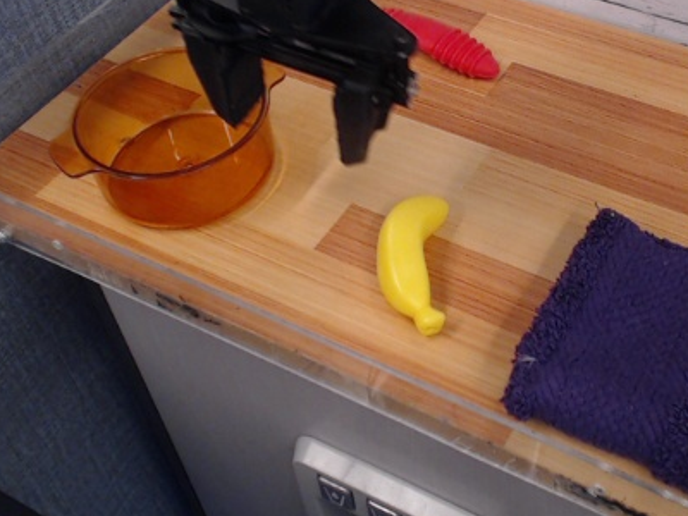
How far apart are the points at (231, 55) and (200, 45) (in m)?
0.016
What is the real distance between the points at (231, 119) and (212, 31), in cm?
4.5
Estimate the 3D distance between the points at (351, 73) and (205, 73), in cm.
6.6
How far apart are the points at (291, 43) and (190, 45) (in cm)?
4.0
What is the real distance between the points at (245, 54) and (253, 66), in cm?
1.1
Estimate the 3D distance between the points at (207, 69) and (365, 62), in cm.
6.9
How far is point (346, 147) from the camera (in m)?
0.412
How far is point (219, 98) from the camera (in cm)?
42.0
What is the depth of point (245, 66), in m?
0.424
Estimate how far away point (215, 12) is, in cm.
39.6
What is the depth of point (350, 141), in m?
0.408
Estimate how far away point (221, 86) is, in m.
0.412
